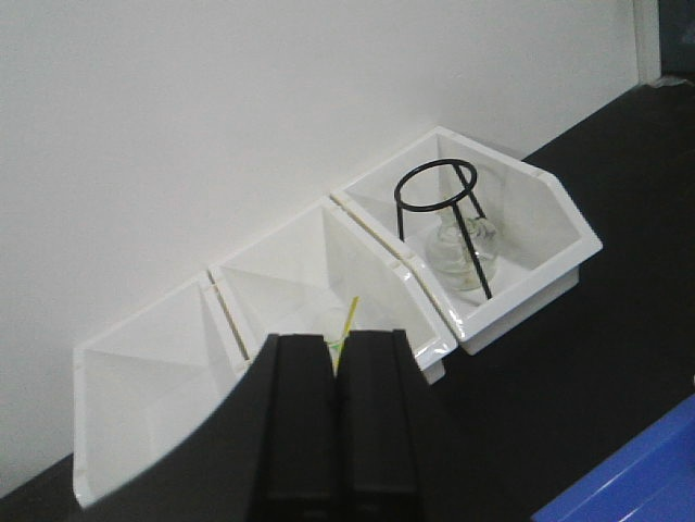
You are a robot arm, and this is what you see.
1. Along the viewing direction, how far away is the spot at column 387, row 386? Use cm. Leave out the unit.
10.2
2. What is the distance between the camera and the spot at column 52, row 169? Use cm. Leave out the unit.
48.7
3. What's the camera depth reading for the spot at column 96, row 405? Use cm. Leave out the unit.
50.2
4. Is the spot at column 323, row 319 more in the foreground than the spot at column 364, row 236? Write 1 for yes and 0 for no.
0
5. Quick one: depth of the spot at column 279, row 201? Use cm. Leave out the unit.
59.6
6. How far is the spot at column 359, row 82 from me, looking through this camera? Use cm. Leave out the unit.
57.8
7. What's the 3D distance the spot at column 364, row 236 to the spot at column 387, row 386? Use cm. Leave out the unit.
42.4
